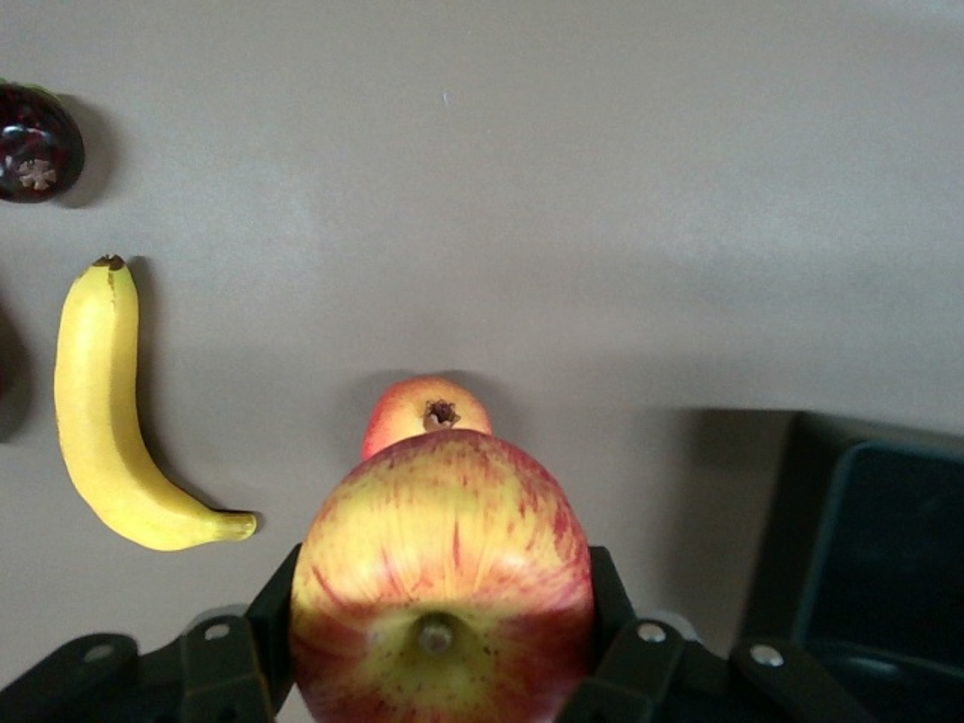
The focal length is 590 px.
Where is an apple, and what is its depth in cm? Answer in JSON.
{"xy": [443, 583], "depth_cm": 11.2}
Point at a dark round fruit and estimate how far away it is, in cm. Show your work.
Position in the image: (41, 143)
Edge pixels: (42, 89), (42, 201)
Size in pixels = 201 - 89 = 112 px
Real size ~ 5.8 cm
Distance from the camera = focal length * real size / size in pixels = 590 * 5.8 / 112 = 30.6 cm
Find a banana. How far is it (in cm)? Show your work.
Position in the image: (115, 475)
Edge pixels: (64, 305), (188, 548)
Size in pixels = sqrt((188 - 64)**2 + (548 - 305)**2) = 273 px
Real size ~ 16.4 cm
Distance from the camera = focal length * real size / size in pixels = 590 * 16.4 / 273 = 35.4 cm
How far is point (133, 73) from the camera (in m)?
0.337
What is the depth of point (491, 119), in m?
0.347
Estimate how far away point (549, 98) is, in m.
0.346
